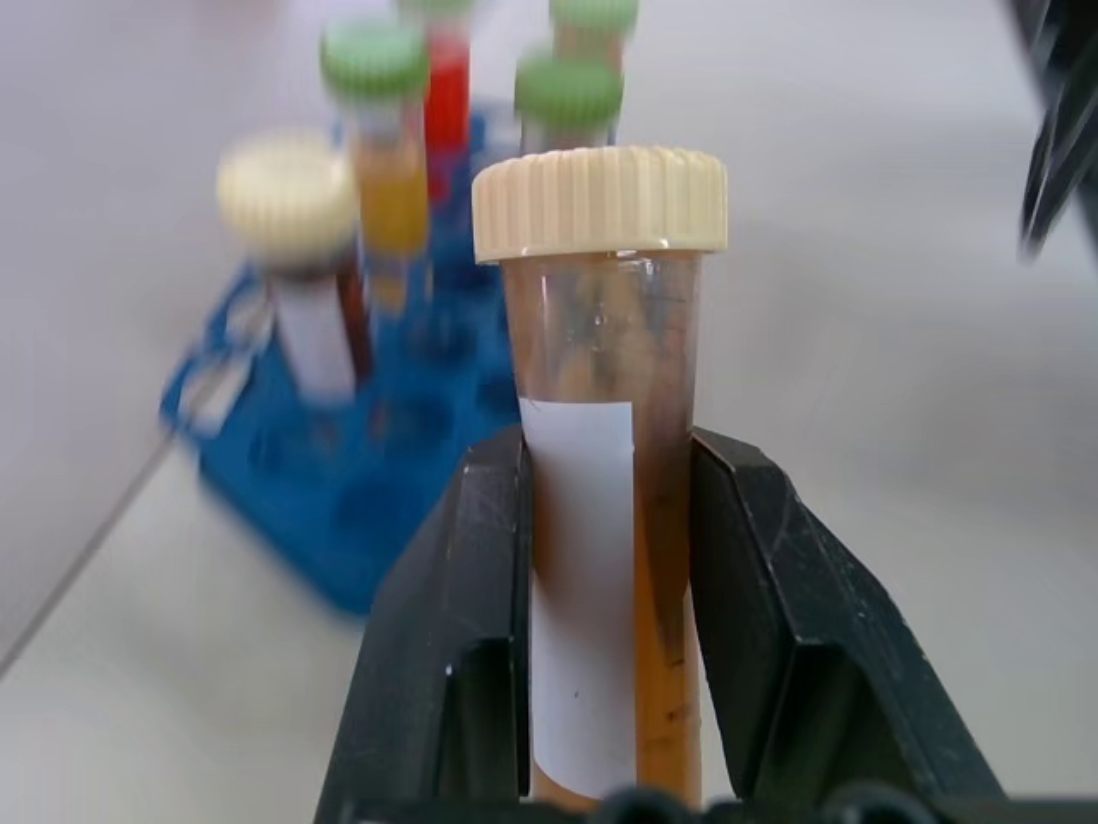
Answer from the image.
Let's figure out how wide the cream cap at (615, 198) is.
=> 1.2 centimeters
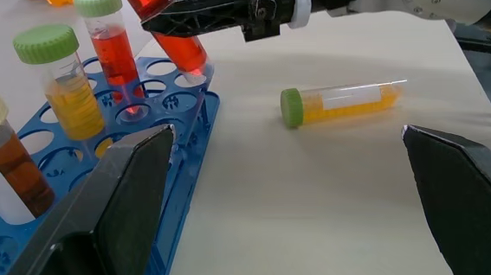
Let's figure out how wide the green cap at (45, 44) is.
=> 3.4 centimeters
